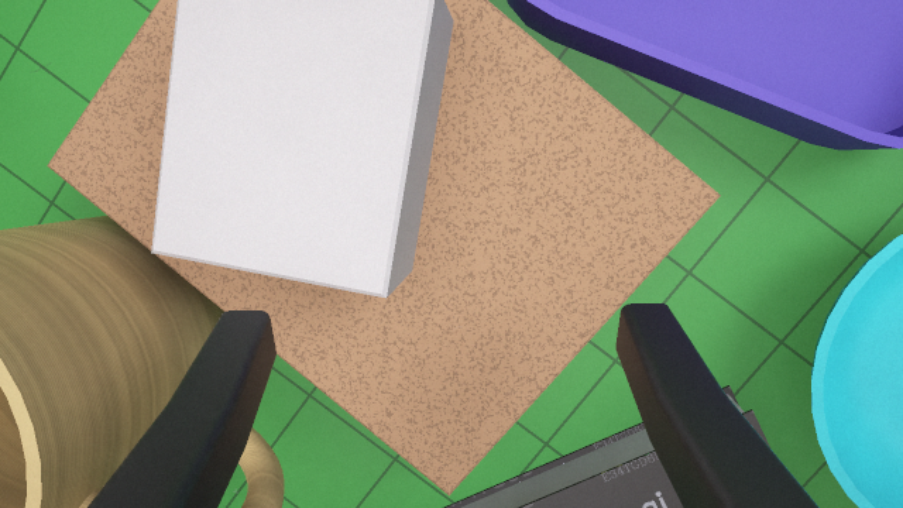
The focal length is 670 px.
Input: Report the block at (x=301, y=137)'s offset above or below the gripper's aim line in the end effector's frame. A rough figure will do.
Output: 28 millimetres up
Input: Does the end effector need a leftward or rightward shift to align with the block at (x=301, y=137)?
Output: Left
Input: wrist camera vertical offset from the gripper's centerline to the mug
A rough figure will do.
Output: 19 millimetres down
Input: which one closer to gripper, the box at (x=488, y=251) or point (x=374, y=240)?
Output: Point (x=374, y=240)
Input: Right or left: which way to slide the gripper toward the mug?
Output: Left
